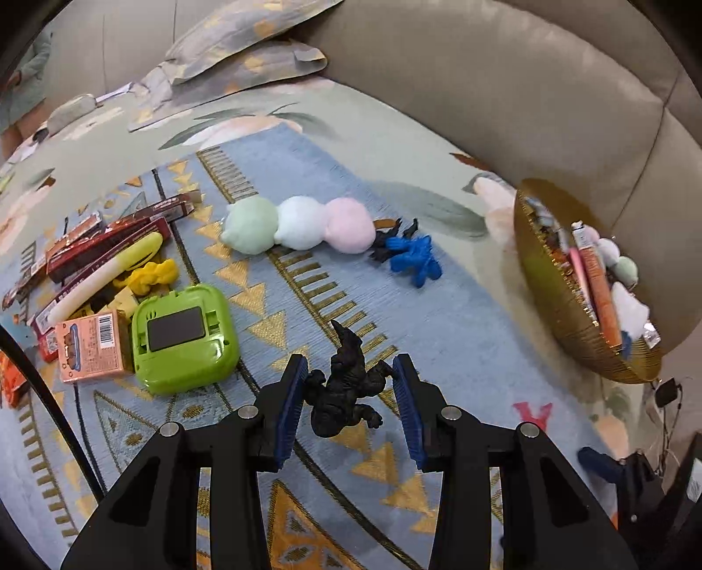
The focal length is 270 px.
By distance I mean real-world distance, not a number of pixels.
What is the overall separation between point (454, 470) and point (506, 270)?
24.2 centimetres

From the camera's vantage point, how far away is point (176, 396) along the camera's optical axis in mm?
127

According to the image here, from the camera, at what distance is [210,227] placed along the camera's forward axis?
201 mm

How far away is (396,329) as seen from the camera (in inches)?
7.00

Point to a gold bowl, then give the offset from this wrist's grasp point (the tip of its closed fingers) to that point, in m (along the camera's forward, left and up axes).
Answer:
(566, 316), offset (0.021, -0.163, 0.017)

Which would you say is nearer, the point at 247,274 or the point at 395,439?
the point at 395,439

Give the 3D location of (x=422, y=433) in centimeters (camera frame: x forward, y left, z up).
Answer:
(6.5, -2.0, -3.9)

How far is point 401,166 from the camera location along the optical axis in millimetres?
312

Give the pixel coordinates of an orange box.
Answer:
(90, 347)

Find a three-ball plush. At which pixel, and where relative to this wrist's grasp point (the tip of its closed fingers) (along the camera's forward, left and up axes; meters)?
(299, 224), offset (0.054, 0.034, 0.083)

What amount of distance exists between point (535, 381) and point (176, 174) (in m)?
0.403

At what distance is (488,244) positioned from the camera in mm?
258

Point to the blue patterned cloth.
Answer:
(307, 272)

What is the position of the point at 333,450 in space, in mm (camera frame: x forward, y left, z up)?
(130, 8, -86)

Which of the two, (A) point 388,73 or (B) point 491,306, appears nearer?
(B) point 491,306

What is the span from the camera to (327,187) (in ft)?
0.827

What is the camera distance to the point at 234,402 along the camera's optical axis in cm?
13.4

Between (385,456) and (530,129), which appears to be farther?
(530,129)

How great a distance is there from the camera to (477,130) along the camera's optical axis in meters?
0.353

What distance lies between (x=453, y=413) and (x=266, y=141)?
337 millimetres

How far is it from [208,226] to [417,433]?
214 mm
